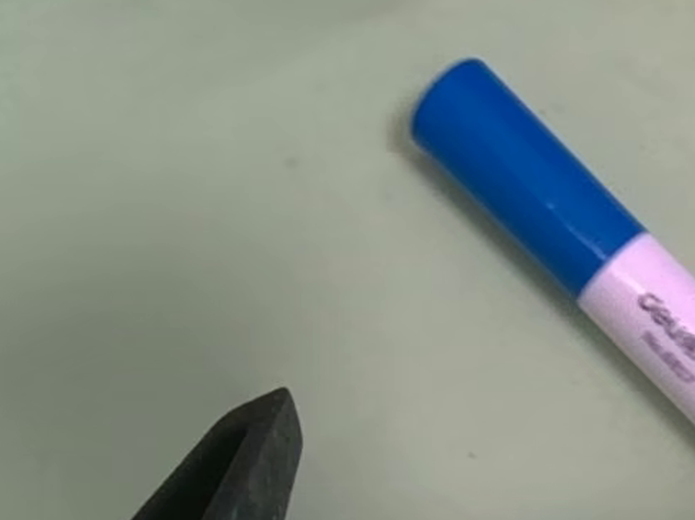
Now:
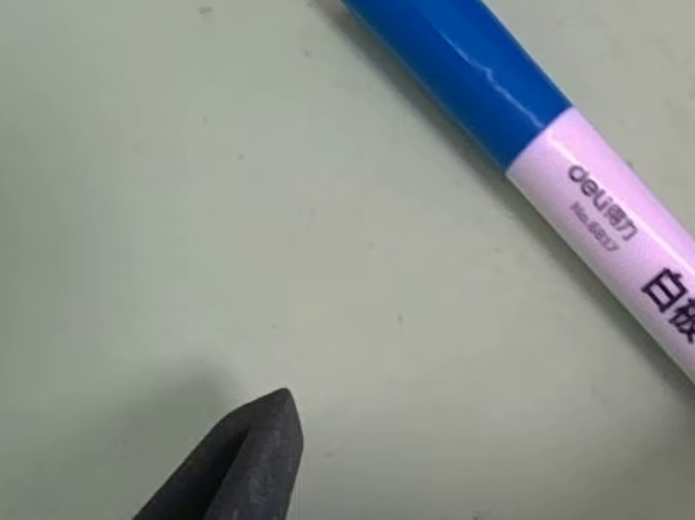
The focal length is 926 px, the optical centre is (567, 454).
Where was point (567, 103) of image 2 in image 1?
[639, 229]
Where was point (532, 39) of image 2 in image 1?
[612, 166]
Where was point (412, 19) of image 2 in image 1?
[478, 156]
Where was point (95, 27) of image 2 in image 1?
[191, 184]
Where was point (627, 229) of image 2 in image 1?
out of view
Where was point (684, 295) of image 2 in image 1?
out of view
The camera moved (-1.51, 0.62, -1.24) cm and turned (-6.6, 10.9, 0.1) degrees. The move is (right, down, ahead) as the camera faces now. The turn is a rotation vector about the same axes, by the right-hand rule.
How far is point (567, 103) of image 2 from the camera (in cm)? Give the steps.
In image 1: (639, 229)
Lens distortion: small
Corrected for the turn = (639, 229) rotated by (6.6, -10.9, -0.1) degrees = (461, 111)
Shift in x = 461 - 567 = -106 px
Pixels from centre = 461 - 567 = -106 px
Depth = (focal length · move right - pixels from centre · move ahead) / shift = (926 · (-1.51) - (-106) · (-1.24)) / (-106) = (-1398.26 - 131.44) / (-106) = -1529.7 / (-106) = 14.4 cm
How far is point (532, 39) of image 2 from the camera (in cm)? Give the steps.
In image 1: (612, 166)
Lens distortion: small
Corrected for the turn = (612, 166) rotated by (6.6, -10.9, -0.1) degrees = (432, 41)
Shift in x = 432 - 532 = -100 px
Pixels from centre = 432 - 567 = -135 px
Depth = (focal length · move right - pixels from centre · move ahead) / shift = (926 · (-1.51) - (-135) · (-1.24)) / (-100) = (-1398.26 - 167.4) / (-100) = -1565.66 / (-100) = 15.7 cm
